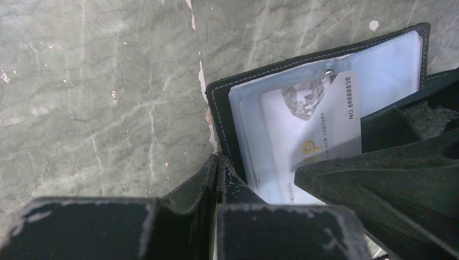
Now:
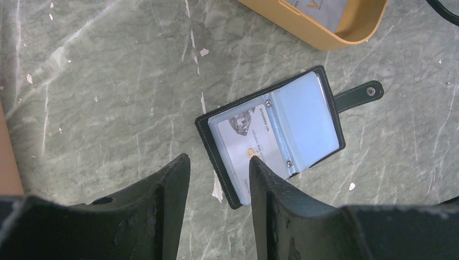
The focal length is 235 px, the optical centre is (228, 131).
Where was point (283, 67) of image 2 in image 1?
[342, 16]
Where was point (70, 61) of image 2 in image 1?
out of view
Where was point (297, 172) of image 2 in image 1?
hidden
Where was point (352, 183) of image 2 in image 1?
hidden
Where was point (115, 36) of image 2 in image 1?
out of view
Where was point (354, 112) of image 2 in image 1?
hidden
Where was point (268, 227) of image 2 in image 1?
on the gripper
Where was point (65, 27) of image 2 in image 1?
out of view
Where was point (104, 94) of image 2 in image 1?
[19, 68]
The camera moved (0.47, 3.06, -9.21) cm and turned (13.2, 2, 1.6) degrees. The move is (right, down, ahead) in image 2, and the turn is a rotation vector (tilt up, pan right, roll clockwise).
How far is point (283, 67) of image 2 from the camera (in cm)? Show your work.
Match in image 1: (342, 16)
Lens distortion: small
Without the rotation = (342, 16) rotated by (-13.2, -2, -1.6) degrees = (321, 76)
Parallax in x = 321 − 283 = 38 px
Pixels from centre = 321 − 228 = 93 px
Depth = (focal length × move right − pixels from centre × move ahead) ÷ parallax = (235 × 0.47 − 93 × (-9.21)) ÷ 38 = (110.45 − (-856.53)) ÷ 38 = 966.98 ÷ 38 = 25.4 cm
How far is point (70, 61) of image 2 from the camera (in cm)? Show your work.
Match in image 1: out of view, so can't triangulate
Depth ≈ 19.1 cm
